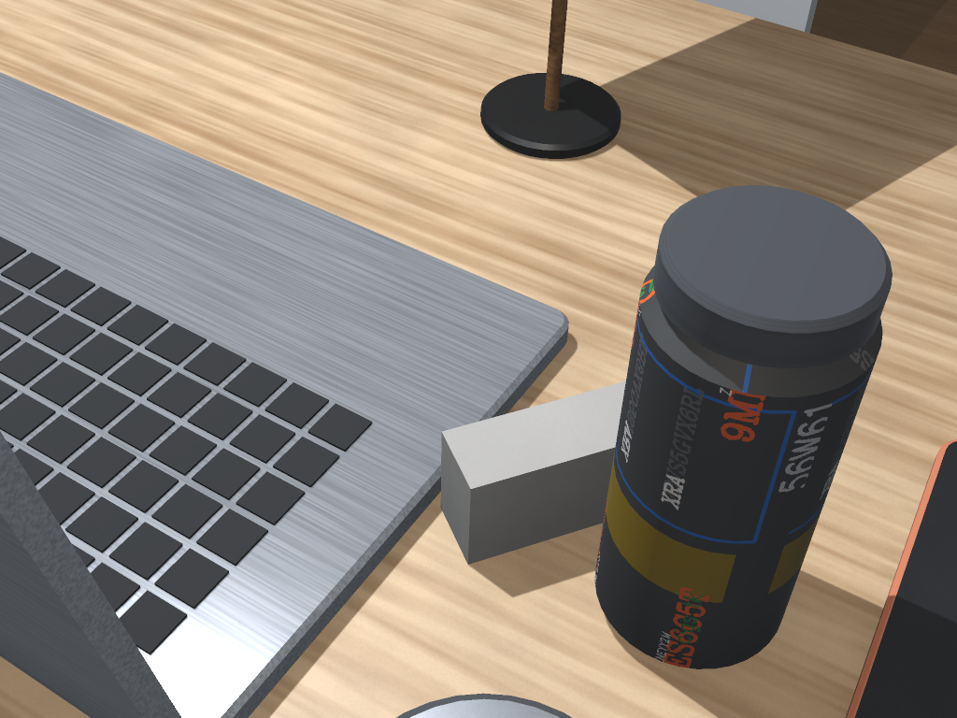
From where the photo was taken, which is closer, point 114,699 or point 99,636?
point 99,636

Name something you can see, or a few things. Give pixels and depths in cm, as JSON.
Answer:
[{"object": "block", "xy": [530, 473], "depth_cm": 36.9}]

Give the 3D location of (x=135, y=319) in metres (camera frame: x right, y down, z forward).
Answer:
(-0.130, -0.015, 0.451)

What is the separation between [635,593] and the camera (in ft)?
1.137

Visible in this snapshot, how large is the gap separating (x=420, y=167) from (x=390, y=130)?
0.034 metres

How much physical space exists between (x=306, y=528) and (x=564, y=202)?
217 millimetres

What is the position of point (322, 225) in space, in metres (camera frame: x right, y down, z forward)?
(-0.065, -0.056, 0.498)

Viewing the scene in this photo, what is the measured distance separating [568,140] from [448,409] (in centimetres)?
18.6

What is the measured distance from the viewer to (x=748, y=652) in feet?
1.170

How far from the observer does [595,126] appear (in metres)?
0.565

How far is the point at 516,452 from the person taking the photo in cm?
37.5

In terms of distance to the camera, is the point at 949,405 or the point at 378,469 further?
the point at 949,405

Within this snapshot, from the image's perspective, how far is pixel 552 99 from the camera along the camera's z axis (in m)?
0.569

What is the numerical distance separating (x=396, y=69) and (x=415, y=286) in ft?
0.611

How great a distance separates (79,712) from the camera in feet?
1.141

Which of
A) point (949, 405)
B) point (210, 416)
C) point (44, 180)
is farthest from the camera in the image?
point (44, 180)

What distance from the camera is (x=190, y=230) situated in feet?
1.617

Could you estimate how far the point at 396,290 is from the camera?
0.469m
